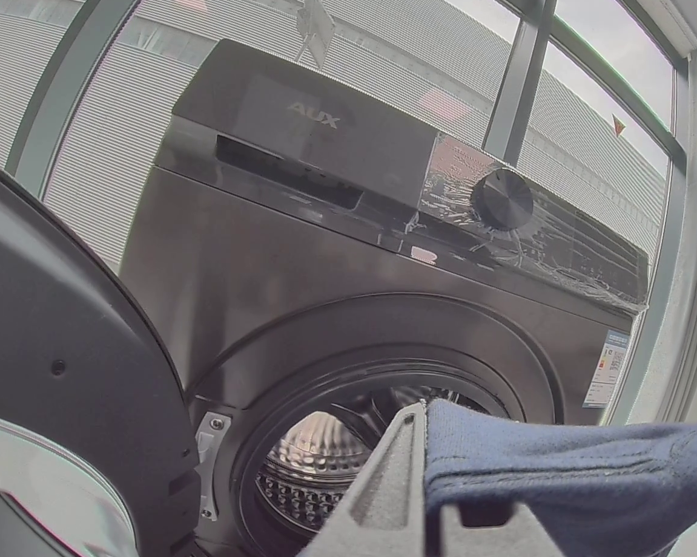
Depth-wise, the spot at [345, 34] or the spot at [387, 126]: which comes first?
a: the spot at [345, 34]
b: the spot at [387, 126]
b
Tell me how far into the scene the spot at [621, 99] sits, measured from the camera.
a: 507.5cm
b: 1106.4cm
c: 106.8cm
d: 232.8cm
c
Estimate depth: the spot at [219, 325].
a: 25.5cm
b: 12.0cm
c: 5.7cm
a
What's the camera depth reading for the spot at [591, 132]?
a: 241.9cm
b: 163.4cm
c: 110.4cm
d: 358.0cm
c
